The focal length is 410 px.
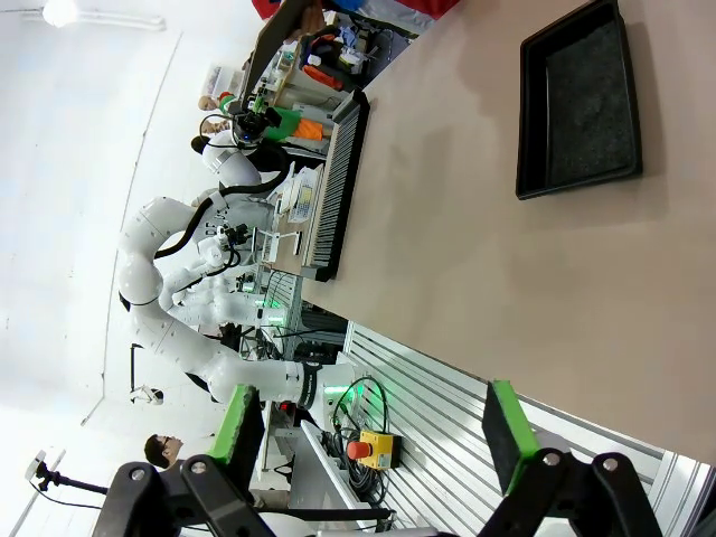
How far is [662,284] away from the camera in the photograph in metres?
0.230

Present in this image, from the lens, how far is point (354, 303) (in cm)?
80.6

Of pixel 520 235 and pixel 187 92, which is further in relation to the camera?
pixel 187 92

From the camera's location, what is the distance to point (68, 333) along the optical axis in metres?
4.573

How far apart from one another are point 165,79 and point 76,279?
293.7 centimetres

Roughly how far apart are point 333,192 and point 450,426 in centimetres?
63.2

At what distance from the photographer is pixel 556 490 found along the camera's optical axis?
8.2 centimetres

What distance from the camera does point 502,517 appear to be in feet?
0.255

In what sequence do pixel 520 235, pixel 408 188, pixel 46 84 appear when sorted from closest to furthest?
pixel 520 235, pixel 408 188, pixel 46 84

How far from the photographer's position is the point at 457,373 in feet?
2.276

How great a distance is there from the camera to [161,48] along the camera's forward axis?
14.320 feet

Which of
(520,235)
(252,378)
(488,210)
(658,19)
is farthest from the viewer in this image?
(252,378)

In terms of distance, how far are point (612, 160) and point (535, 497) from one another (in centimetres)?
29.4

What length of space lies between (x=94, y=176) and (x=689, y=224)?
5.759 m

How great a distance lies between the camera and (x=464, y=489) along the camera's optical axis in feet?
1.931

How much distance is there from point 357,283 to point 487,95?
0.450 m

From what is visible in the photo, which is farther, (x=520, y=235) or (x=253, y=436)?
(x=520, y=235)

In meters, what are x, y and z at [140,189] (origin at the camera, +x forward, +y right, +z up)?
(4.689, -2.891, 1.172)

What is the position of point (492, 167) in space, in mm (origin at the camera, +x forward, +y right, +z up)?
(452, 159, 133)

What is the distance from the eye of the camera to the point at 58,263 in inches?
172.84

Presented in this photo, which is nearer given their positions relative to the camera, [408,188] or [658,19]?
[658,19]

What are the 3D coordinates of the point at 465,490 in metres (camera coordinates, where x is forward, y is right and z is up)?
(0.585, 0.175, -0.349)

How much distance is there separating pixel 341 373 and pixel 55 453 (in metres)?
4.064
